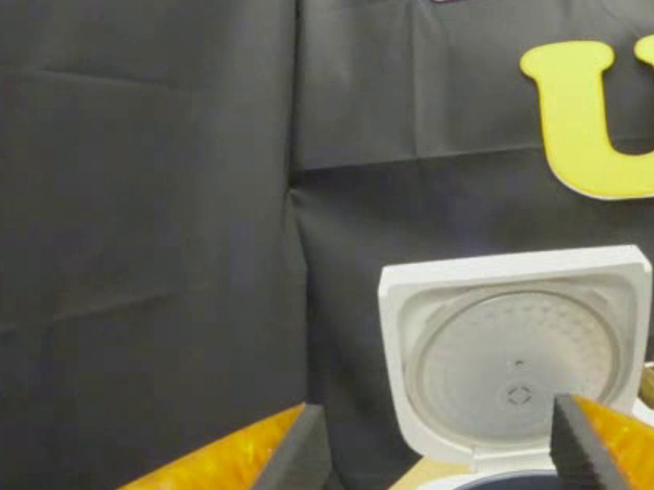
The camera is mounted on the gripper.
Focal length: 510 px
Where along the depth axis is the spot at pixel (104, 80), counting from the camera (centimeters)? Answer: That's 76.9 cm.
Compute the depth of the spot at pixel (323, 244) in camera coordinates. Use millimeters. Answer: I'd estimate 1127 mm.
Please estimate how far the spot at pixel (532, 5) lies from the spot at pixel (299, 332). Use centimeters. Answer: Somewhere around 95.4 cm.
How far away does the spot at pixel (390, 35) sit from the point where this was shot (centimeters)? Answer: I'd say 103.0 cm.
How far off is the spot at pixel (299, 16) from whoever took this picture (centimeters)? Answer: About 116.0 cm from the camera.
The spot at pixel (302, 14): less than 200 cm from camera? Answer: yep
